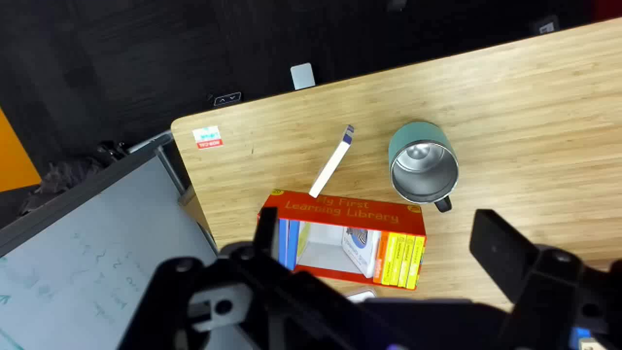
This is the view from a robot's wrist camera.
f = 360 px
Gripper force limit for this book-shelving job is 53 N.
**Any idea how far point (431, 190) is from the red book box at (350, 211)? Don't use digits.**
fourteen centimetres

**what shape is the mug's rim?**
The rim is round.

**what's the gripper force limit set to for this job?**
53 N

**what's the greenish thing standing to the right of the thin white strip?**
It's a metal mug with a teal-green outside.

**The table at (534, 122) — depth? Don't use digits.**
fifty-three centimetres

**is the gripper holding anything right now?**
nothing visible between the jaws

**Work out how far the red book box at (350, 211) is from the camera's viewpoint. Don't use digits.**
fifty-nine centimetres

